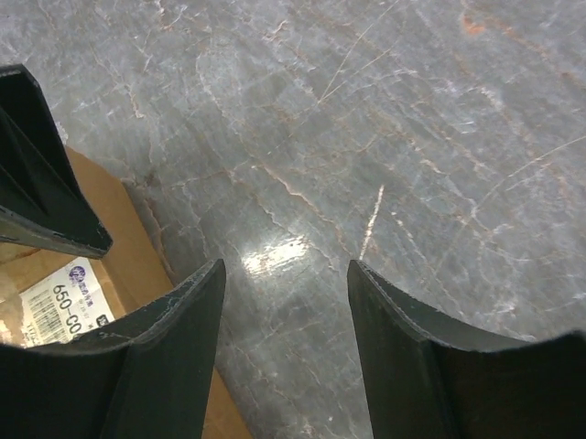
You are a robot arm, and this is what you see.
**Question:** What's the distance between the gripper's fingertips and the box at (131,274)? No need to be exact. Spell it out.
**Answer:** ninety millimetres

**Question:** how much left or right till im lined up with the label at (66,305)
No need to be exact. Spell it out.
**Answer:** one hundred two millimetres to the left

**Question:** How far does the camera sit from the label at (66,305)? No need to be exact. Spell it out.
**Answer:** one hundred sixty-three millimetres

